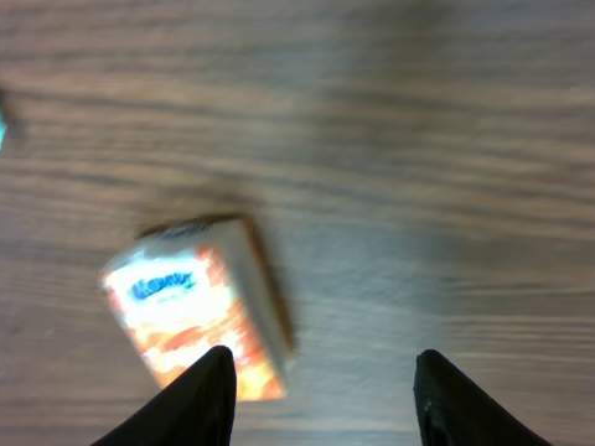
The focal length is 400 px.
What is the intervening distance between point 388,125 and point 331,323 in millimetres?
90

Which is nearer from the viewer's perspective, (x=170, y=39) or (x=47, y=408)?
(x=170, y=39)

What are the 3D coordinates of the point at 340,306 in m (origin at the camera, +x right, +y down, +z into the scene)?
(0.019, 0.036, 0.171)

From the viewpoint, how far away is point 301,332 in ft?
0.596

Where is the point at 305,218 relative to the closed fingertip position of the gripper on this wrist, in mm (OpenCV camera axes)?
(-4, -36, 60)

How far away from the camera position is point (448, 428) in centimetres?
6.9

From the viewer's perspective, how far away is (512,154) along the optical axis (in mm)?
129

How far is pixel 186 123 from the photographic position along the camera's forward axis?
14.6 cm

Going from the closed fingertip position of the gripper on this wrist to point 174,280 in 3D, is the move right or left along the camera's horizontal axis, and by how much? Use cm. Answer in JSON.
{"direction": "left", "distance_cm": 5.1}

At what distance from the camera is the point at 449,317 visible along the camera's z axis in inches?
6.43

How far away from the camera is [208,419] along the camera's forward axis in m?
0.079

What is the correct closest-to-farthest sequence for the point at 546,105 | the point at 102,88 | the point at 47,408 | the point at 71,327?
the point at 546,105
the point at 102,88
the point at 71,327
the point at 47,408

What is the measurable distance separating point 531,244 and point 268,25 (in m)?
0.119

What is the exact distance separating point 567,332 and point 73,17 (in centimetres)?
21.6

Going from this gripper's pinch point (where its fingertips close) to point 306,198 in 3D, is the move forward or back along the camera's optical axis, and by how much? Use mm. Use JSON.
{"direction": "forward", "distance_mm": 56}

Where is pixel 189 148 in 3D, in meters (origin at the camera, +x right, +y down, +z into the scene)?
(-0.039, -0.028, 0.151)

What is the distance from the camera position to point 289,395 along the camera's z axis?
0.664 feet

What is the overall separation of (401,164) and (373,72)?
0.105 feet

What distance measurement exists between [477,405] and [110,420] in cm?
23.7

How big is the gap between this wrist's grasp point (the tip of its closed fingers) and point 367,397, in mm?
113

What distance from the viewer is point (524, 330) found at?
6.27 inches

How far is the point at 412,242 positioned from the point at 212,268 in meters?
0.074

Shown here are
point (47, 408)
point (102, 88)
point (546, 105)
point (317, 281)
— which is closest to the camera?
point (546, 105)

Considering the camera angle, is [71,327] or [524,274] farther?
[71,327]

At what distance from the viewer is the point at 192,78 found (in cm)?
13.8

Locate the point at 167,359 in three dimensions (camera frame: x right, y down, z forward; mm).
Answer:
(-51, 54, 164)

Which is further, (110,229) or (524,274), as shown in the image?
(110,229)
